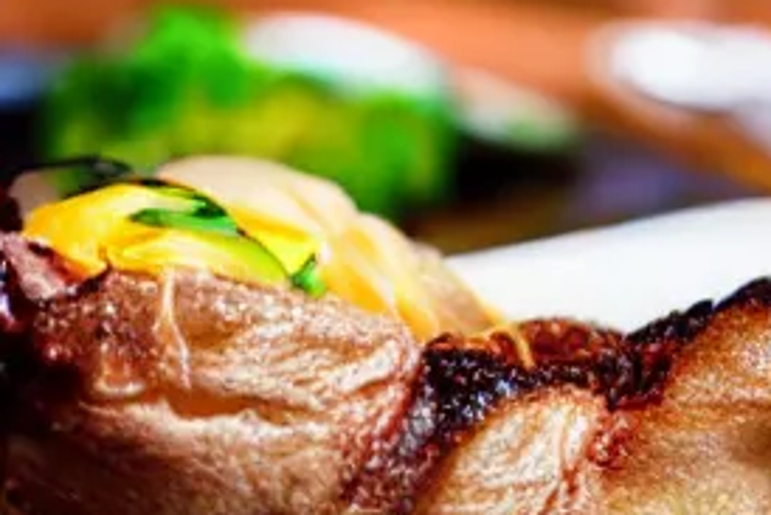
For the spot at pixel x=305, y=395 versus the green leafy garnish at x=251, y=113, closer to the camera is the spot at pixel x=305, y=395.
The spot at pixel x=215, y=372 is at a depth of 41.0 cm.
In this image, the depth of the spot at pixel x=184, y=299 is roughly 41.3 cm.
